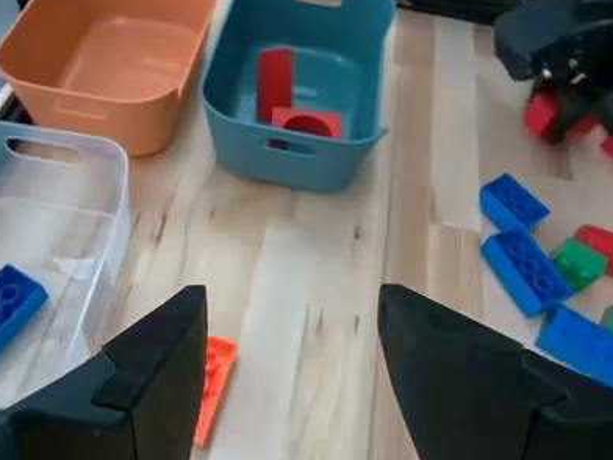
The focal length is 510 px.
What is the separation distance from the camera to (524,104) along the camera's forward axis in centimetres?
53.8

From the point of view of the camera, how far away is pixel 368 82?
0.488 m

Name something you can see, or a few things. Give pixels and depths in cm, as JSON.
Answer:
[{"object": "teal bin", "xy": [358, 22], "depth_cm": 49.6}, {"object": "orange bin", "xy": [110, 53], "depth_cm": 48.1}]

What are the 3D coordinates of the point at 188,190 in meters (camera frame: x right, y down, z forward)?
(-0.099, -0.033, 0.413)

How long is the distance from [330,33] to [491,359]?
0.486m

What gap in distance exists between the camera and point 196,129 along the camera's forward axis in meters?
0.450

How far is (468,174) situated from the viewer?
47.4 cm

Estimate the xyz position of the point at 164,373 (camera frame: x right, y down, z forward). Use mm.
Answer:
(-20, 20, 69)

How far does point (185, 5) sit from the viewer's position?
0.498 m

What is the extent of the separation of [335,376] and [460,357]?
0.287m

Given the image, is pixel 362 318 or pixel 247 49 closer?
pixel 362 318

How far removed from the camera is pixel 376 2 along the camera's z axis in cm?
47.7

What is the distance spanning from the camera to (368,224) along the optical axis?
0.425 metres

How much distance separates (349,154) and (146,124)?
15.8cm

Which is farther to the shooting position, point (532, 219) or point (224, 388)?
point (532, 219)

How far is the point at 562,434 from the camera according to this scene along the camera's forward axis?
0.057 m

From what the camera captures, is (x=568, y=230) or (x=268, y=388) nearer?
(x=268, y=388)

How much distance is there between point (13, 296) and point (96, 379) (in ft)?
1.014
